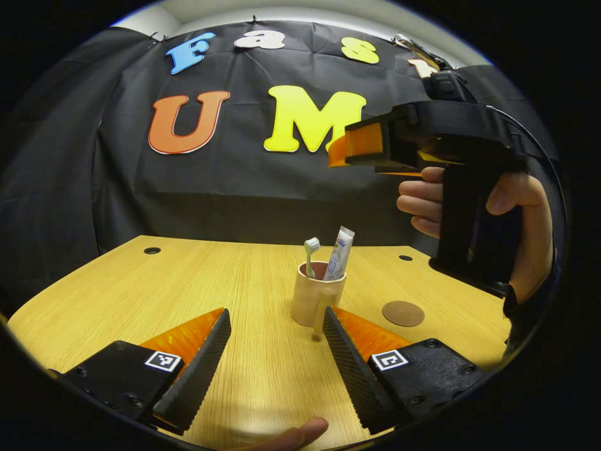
### What's farther from the viewpoint: the bare wooden desk at (181, 282) or point (421, 262)?
Between the bare wooden desk at (181, 282) and point (421, 262), the one lying at greater depth is point (421, 262).

### What's farther from the viewpoint: point (241, 297) or point (359, 224)?
Between point (241, 297) and point (359, 224), the one lying at greater depth is point (359, 224).

### What's farther from the viewpoint: point (178, 267) or point (261, 161)?
Between point (178, 267) and point (261, 161), the one lying at greater depth is point (261, 161).

